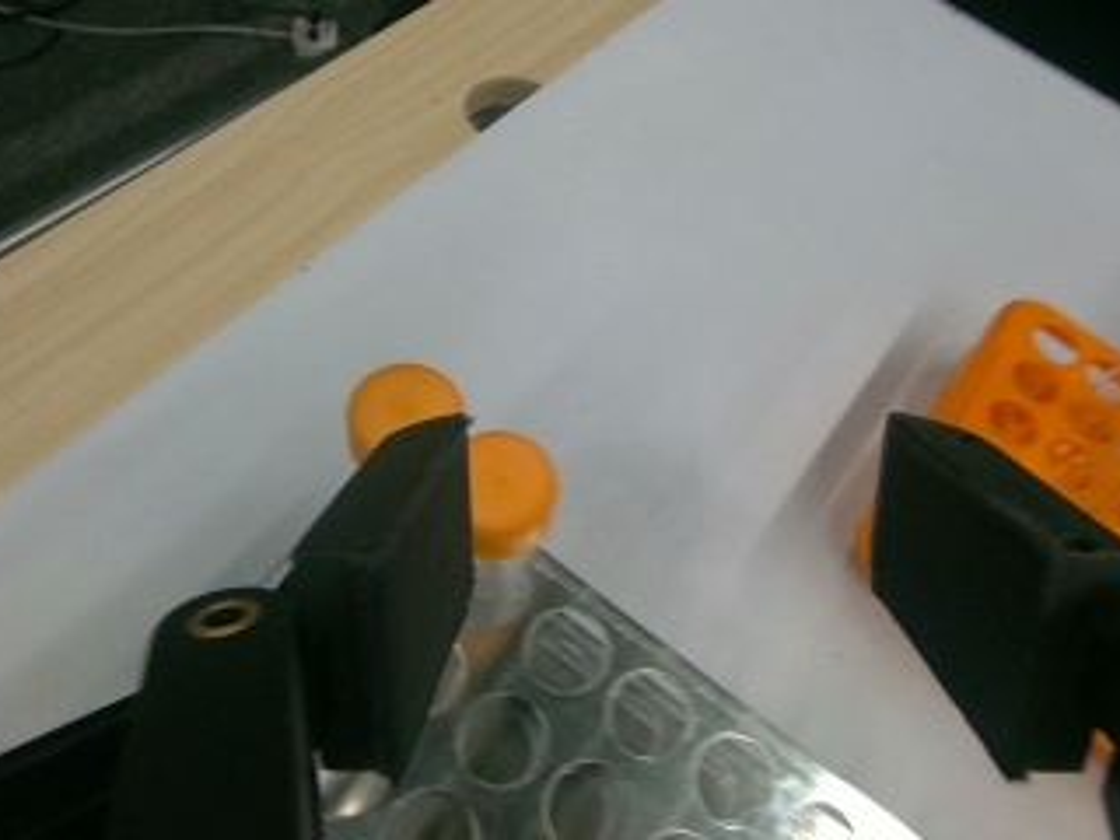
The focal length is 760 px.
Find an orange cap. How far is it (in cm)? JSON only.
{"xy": [516, 481], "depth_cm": 13.1}
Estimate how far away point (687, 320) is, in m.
0.315
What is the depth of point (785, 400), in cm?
30.6
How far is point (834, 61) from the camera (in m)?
0.414
